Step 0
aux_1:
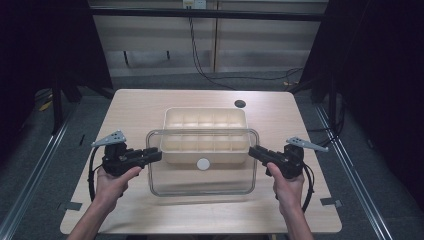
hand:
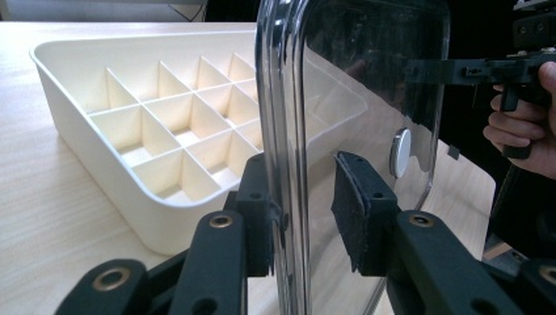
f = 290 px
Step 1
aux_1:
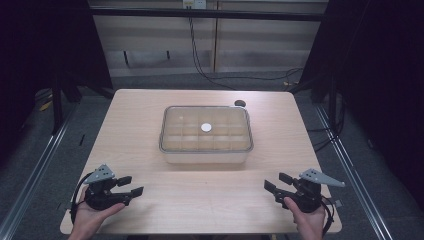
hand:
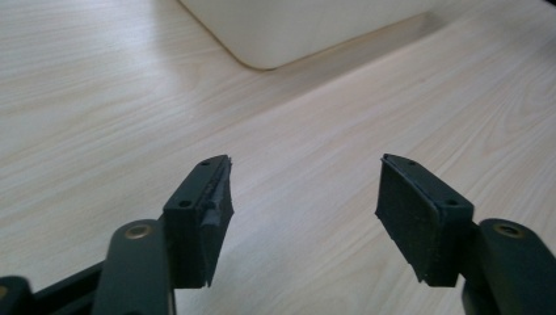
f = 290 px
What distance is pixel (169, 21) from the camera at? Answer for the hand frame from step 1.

23.9 centimetres.

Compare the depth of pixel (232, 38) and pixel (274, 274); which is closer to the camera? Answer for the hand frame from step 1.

Pixel (274, 274).

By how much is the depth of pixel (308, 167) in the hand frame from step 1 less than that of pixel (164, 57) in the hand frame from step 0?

13.4 centimetres.

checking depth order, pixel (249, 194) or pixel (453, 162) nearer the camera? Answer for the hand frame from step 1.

Pixel (249, 194).

